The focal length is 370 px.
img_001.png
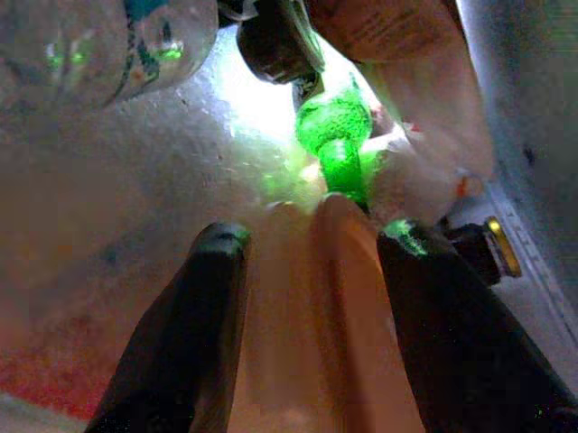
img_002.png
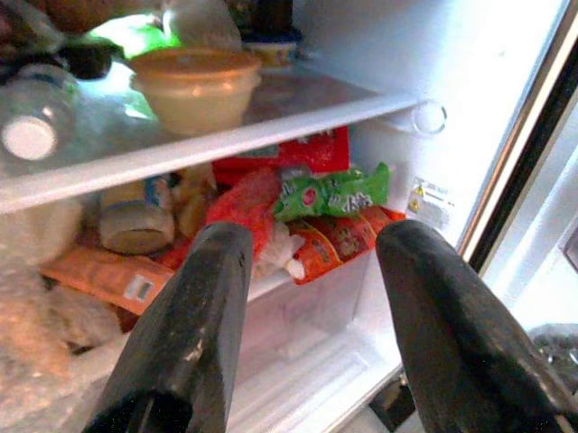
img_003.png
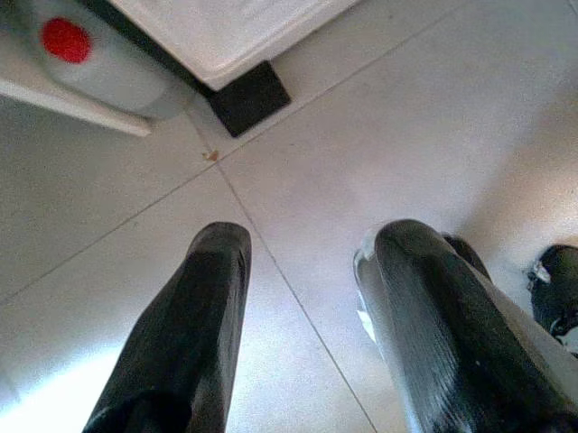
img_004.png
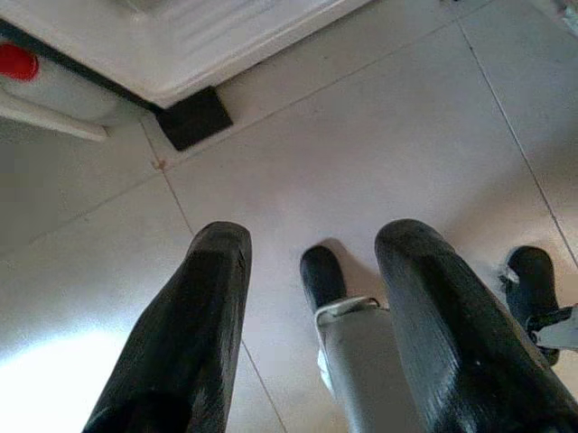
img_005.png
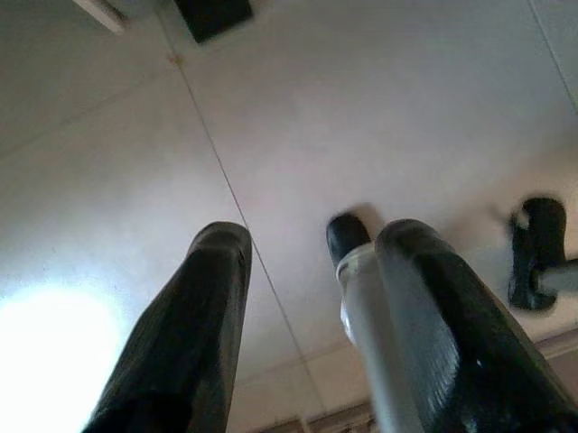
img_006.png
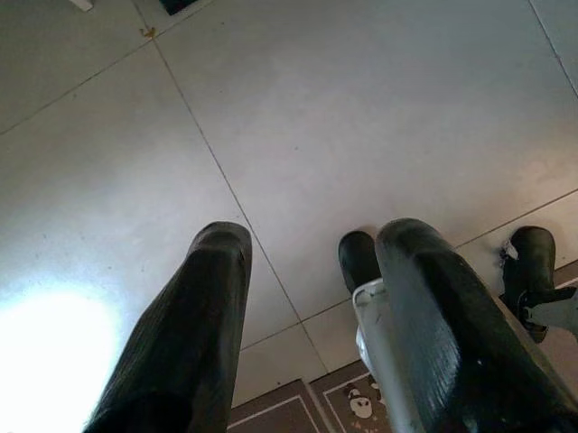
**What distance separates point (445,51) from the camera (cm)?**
Roughly 60.8 centimeters.

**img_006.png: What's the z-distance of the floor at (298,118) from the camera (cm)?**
Roughly 64.2 centimeters.

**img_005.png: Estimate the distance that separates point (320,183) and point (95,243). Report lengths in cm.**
Roughly 44.8 centimeters.

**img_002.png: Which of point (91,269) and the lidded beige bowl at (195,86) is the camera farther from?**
Point (91,269).

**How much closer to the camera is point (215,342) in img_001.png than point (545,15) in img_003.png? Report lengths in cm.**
47.4 centimeters.

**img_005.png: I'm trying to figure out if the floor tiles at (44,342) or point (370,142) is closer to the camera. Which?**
Point (370,142).

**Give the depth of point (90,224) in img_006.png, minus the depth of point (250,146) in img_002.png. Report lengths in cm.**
37.7 centimeters.

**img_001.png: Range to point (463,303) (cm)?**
Roughly 6.5 centimeters.

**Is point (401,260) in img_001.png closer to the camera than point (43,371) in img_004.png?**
Yes.

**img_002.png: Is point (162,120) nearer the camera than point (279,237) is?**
Yes.

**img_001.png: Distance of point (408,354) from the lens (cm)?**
Roughly 7.9 centimeters.

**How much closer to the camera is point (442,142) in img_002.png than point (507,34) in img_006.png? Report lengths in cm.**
10.5 centimeters.

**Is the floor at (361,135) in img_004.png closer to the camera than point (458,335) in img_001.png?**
No.

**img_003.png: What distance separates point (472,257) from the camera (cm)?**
Roughly 53.8 centimeters.

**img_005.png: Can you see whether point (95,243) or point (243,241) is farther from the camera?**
Point (95,243).

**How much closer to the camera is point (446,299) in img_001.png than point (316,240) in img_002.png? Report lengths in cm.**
42.3 centimeters.

